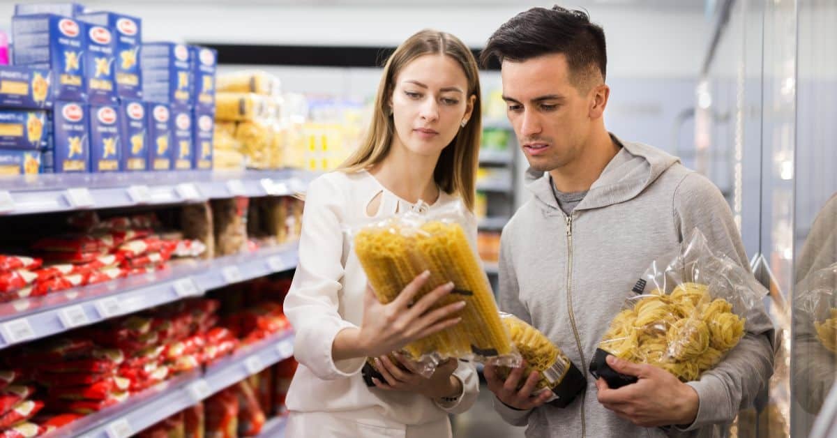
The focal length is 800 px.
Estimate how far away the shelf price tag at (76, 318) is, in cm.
246.7
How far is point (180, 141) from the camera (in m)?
3.334
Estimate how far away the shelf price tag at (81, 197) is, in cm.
249.8
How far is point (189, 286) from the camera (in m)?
3.092
